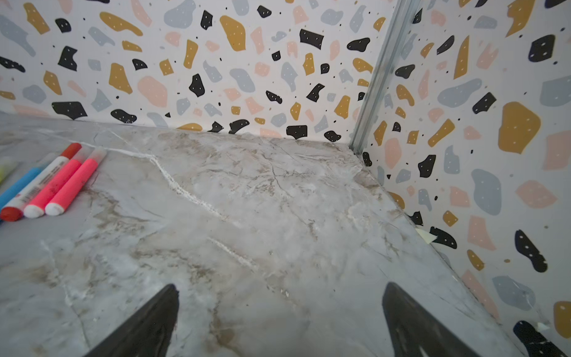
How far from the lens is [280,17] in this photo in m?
0.410

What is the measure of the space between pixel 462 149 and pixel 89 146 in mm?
604

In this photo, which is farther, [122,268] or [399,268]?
[399,268]

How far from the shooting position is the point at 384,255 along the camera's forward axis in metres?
0.268

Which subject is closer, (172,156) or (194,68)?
(172,156)

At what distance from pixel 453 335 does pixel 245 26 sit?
0.492 metres

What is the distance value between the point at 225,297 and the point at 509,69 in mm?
430

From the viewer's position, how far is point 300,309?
0.199m

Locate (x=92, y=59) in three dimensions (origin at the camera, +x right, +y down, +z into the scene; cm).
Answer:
(-37.4, -21.6, 39.2)

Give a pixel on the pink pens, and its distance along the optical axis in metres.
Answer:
(66, 189), 0.247 metres

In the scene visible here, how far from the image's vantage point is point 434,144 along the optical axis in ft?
1.222

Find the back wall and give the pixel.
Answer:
(214, 56)

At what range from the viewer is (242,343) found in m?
0.170

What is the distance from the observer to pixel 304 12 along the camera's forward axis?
412mm

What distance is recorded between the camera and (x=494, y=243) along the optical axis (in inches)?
11.15

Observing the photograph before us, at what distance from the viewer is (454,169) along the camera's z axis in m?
0.337

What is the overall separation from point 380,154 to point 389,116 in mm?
84

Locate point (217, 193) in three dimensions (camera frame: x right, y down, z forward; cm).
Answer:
(-10.1, 2.0, 30.6)

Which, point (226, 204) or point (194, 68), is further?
point (194, 68)
